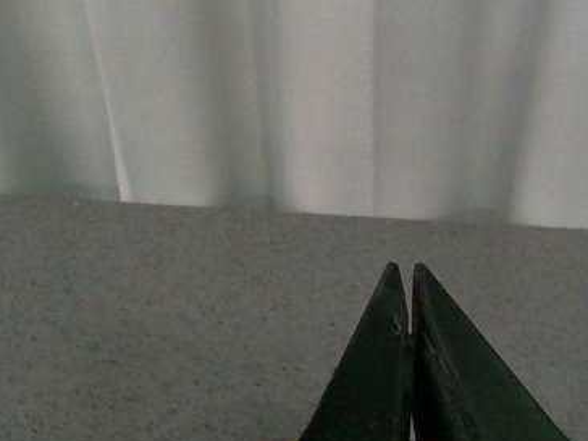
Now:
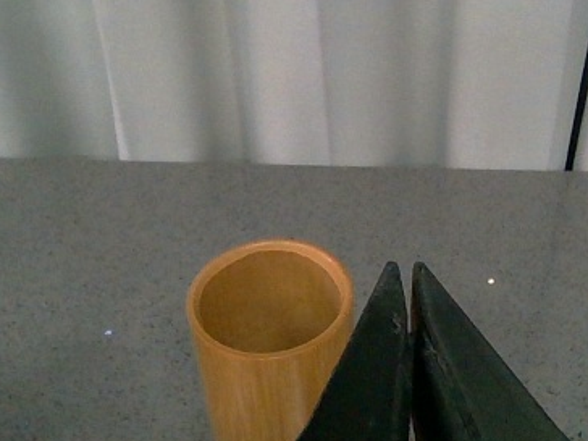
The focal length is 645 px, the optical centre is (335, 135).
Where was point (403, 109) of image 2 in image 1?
[463, 152]
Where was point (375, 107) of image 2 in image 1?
[431, 151]
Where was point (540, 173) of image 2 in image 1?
out of view
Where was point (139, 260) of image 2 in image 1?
[145, 351]
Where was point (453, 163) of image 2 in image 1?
[519, 217]
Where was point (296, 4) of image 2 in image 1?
[344, 29]
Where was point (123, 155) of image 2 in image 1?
[125, 196]
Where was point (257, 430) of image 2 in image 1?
out of view
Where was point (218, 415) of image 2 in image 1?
out of view
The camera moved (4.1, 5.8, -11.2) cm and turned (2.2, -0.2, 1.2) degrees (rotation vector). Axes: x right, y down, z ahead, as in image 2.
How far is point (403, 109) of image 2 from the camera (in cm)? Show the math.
Same point in image 1: (463, 152)
Lens distortion: small
With the camera's turn undone = (463, 152) rotated by (-2.2, 0.2, -1.2) degrees = (466, 174)
Parallax in y = 174 - 109 = 65 px
Pixels from centre = 174 - 135 = 39 px
Depth = (focal length * move down - pixels from centre * move ahead) / parallax = (645 * 5.8 - 39 * (-11.2)) / 65 = (3741 - (-436.8)) / 65 = 4177.8 / 65 = 64.3 cm
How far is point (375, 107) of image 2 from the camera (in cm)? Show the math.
Same point in image 1: (431, 151)
Lens distortion: small
With the camera's turn undone = (431, 151) rotated by (-2.2, 0.2, -1.2) degrees = (434, 174)
Parallax in y = 174 - 107 = 67 px
Pixels from centre = 174 - 135 = 39 px
Depth = (focal length * move down - pixels from centre * move ahead) / parallax = (645 * 5.8 - 39 * (-11.2)) / 67 = (3741 - (-436.8)) / 67 = 4177.8 / 67 = 62.4 cm
